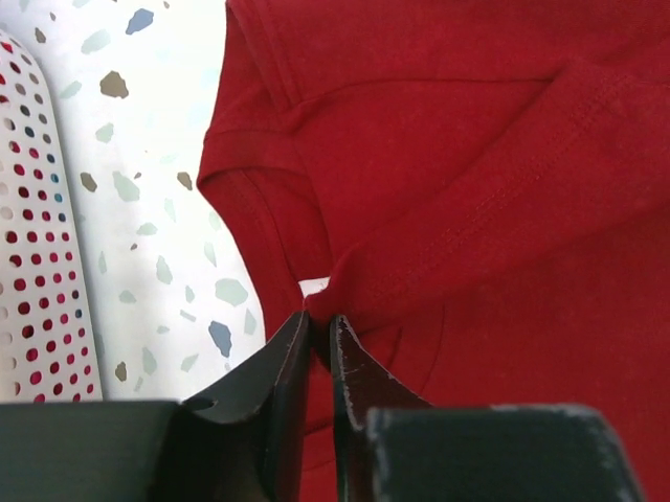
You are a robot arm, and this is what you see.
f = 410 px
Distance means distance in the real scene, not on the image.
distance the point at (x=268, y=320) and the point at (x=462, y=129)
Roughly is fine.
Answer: 139 mm
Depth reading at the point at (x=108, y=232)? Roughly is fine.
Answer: 243 mm
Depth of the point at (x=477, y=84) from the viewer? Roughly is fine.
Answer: 188 mm
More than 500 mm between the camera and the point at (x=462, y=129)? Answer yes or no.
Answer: No
